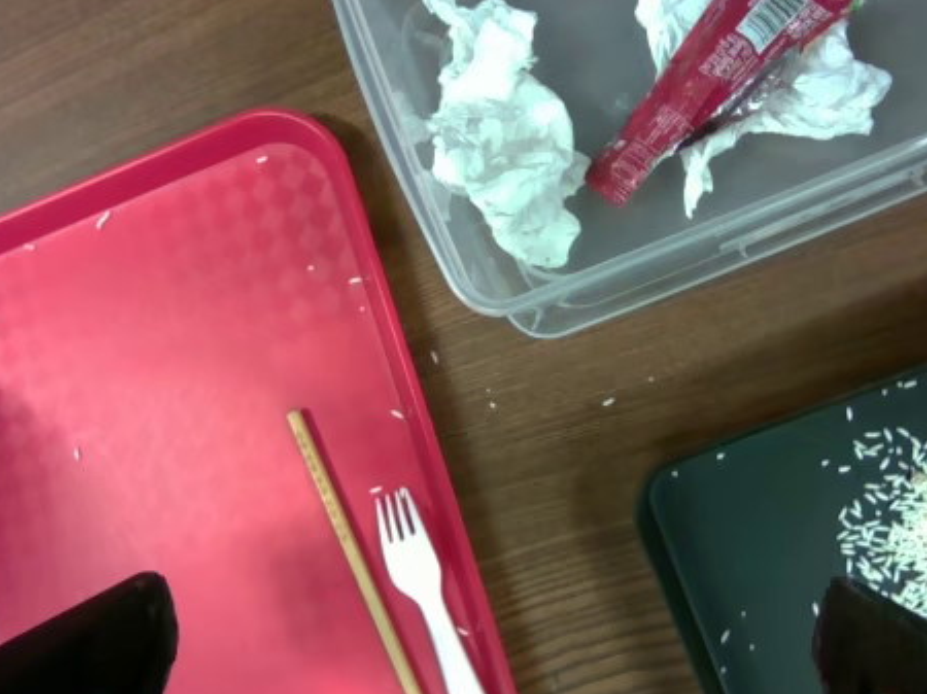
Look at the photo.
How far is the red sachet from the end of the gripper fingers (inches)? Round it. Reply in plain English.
approx 11 in

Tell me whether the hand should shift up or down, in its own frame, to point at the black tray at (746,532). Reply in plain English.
You'd move down.

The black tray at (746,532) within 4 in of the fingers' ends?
nope

